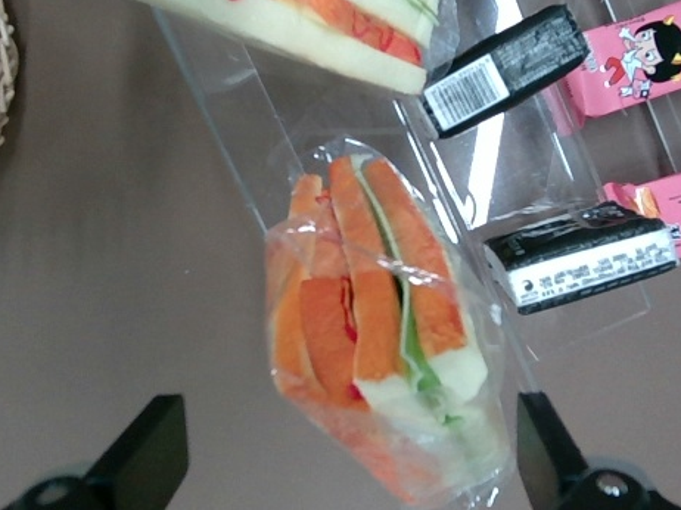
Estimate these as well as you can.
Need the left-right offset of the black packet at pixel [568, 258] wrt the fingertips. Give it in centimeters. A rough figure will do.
right: 9
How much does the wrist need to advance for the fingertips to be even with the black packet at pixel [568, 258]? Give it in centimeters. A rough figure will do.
10
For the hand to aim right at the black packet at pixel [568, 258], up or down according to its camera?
up
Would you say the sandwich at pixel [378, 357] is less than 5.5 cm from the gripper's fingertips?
yes
